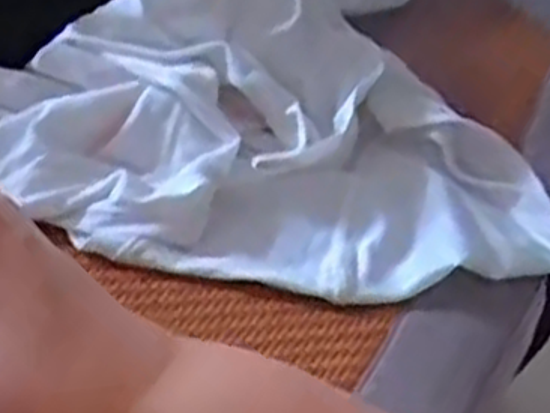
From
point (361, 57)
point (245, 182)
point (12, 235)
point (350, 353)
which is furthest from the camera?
point (361, 57)

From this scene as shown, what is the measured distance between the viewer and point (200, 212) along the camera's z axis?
46.3 centimetres

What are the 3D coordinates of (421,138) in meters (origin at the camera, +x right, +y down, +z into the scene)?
(0.072, -0.033, 0.528)

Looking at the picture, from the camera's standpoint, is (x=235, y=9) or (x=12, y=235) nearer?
(x=12, y=235)

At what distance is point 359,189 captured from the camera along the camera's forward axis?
0.51 metres

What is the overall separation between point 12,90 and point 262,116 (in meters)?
0.12

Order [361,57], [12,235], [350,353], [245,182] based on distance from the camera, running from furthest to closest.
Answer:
[361,57] > [245,182] > [350,353] > [12,235]

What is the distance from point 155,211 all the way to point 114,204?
0.060 ft

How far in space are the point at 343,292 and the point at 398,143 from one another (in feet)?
0.35

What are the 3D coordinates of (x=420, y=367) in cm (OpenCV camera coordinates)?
(6.2, 6.9, 45.2)

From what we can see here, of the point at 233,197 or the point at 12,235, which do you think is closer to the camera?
the point at 12,235

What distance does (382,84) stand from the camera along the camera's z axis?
54.2 centimetres

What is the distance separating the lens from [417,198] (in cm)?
49.6

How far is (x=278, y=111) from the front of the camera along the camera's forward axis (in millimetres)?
505

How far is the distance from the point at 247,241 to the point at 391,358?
0.08m

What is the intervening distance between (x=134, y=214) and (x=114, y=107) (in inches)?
2.16

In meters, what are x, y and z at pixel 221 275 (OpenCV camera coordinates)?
(-0.023, 0.030, 0.451)

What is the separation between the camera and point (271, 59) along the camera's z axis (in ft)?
1.70

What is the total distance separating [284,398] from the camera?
0.27 metres

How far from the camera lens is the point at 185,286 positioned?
1.469 feet

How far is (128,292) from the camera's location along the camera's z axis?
445mm

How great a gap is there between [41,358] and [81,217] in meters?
0.20

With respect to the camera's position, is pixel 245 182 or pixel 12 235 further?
pixel 245 182
